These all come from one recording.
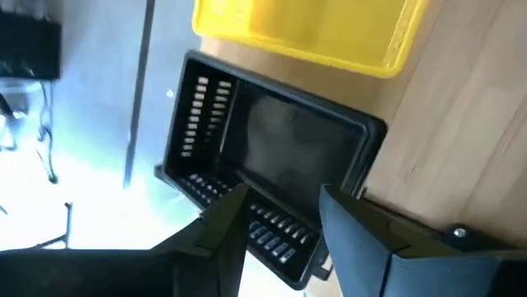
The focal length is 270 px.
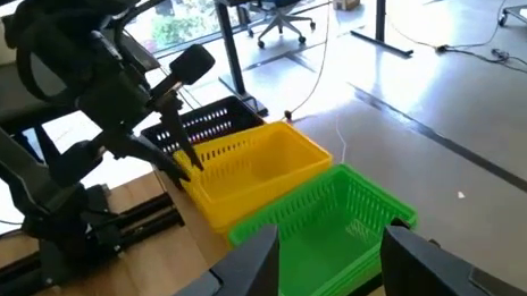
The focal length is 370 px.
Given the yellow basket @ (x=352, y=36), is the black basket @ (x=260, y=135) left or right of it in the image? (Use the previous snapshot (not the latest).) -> Left.
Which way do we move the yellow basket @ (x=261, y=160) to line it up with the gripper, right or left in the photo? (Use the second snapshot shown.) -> Right.
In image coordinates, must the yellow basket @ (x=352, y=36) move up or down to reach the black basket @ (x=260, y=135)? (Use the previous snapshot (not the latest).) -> Down.
